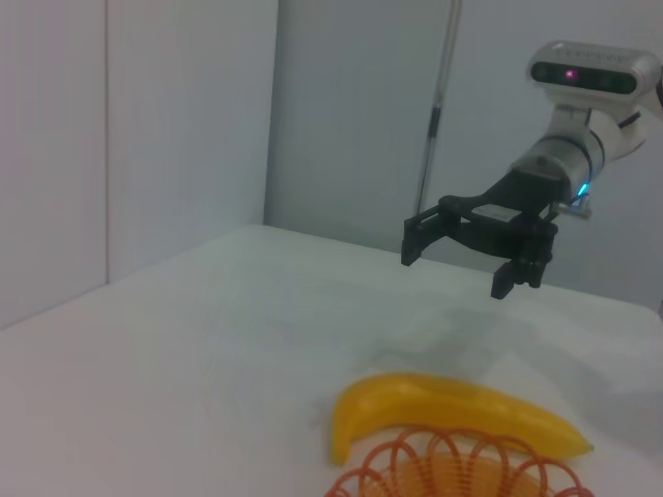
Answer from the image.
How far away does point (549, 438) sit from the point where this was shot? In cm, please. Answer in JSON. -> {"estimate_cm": 46.9}
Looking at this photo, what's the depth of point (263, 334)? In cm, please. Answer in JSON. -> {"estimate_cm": 63.0}
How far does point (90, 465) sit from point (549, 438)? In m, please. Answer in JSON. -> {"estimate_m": 0.323}
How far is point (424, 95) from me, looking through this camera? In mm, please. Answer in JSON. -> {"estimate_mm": 900}
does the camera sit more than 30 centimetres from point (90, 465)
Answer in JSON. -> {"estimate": true}
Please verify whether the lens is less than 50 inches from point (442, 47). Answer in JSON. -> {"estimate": true}
